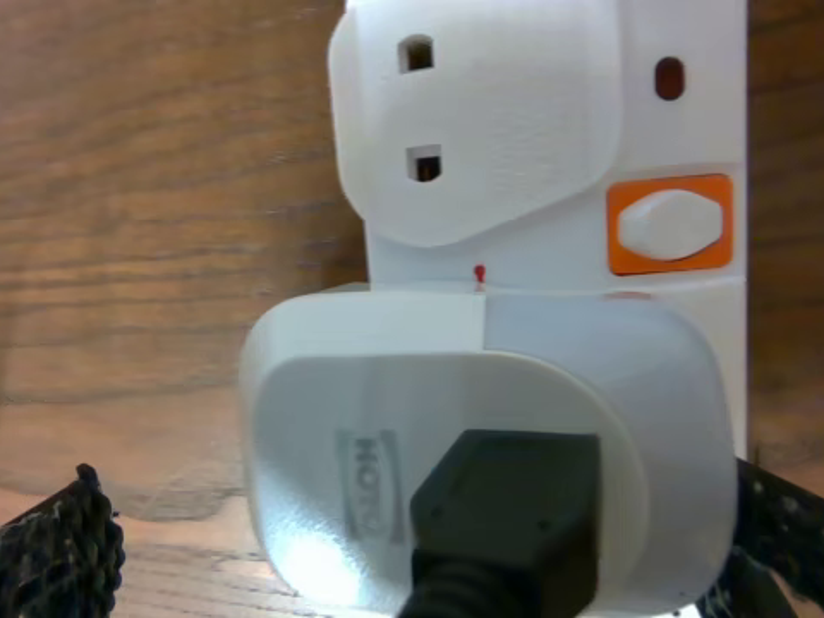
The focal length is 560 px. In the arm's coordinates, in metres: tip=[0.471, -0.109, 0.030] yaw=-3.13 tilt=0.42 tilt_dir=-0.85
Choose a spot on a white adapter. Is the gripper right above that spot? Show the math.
White adapter: at (541, 114)
Spot straight below the gripper: (369, 510)
Offset right in the image ≈ 0.026 m
Offset up in the image ≈ 0.066 m
Image right, in the arm's axes = (cos(yaw), sin(yaw)) = (cos(-3.13), sin(-3.13)) = (-1.000, -0.012)
Image up, in the arm's axes = (-sin(yaw), cos(yaw)) = (0.012, -1.000)
Move = offset right × image right + offset up × image up = 0.026 × (-1.000, -0.012) + 0.066 × (0.012, -1.000) = (-0.025, -0.066) m
Target = tip + move = (0.471, -0.109) + (-0.025, -0.066) = (0.446, -0.175) m
Distance to move = √((-0.025)² + (-0.066)²) = 0.071 m
Lined up (within 0.02 m)? 0.071 ≥ 0.02, so no
